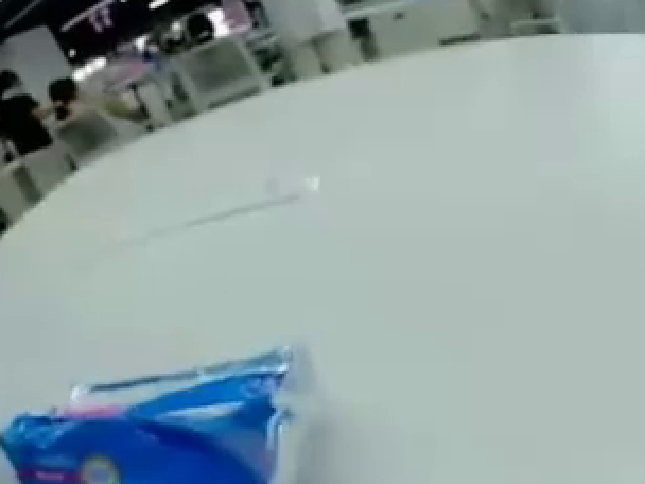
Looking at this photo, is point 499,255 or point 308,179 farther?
point 308,179

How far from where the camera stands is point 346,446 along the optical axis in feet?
0.558

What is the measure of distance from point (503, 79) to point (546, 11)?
2586 millimetres

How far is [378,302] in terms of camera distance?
0.244 meters

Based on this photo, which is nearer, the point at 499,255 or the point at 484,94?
the point at 499,255

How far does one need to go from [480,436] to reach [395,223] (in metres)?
0.177

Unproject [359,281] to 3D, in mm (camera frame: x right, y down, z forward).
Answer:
(22, 23, 266)

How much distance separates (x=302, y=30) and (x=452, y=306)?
252.1 cm

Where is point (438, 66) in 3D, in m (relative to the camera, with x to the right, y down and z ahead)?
(0.200, -0.302, 0.709)

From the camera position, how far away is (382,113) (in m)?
0.547

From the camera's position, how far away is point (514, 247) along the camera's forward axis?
0.251 metres

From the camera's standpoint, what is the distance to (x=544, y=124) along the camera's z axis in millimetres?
397

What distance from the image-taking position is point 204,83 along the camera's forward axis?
2596 mm

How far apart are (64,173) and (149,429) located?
3522 mm

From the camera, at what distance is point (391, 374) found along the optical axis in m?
0.197

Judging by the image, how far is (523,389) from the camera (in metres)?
0.169

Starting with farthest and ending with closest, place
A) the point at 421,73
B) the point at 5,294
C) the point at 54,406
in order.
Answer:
the point at 421,73 > the point at 5,294 > the point at 54,406

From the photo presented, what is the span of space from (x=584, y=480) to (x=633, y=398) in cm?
4.5

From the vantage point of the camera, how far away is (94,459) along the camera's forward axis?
0.456 feet

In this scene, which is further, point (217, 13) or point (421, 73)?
point (217, 13)

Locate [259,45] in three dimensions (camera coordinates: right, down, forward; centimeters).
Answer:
(-34.3, -123.3, 258.9)

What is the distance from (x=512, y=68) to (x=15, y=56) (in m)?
5.131

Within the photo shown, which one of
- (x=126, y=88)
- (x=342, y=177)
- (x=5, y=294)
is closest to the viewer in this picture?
(x=342, y=177)
